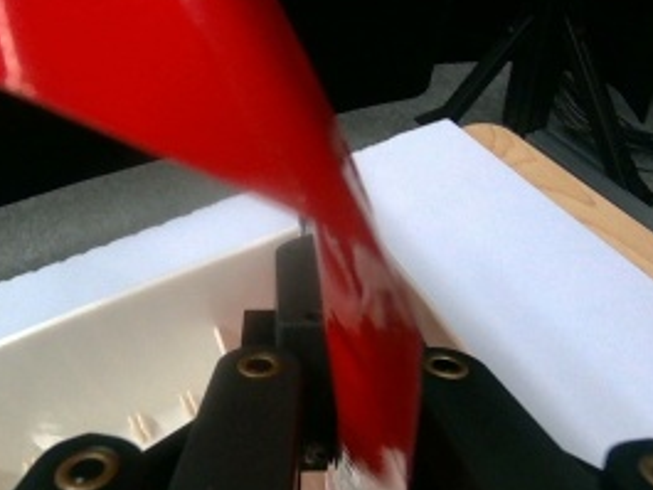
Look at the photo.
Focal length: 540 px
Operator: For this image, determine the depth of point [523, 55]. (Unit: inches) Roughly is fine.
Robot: 51 in
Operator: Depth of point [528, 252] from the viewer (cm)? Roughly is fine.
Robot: 32 cm
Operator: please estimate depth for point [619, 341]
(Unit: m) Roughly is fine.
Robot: 0.28 m
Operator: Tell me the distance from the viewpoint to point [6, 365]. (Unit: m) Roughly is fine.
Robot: 0.19 m
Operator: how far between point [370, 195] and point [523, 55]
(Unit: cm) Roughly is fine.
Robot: 110 cm
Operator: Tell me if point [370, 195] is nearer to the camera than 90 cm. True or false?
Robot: true
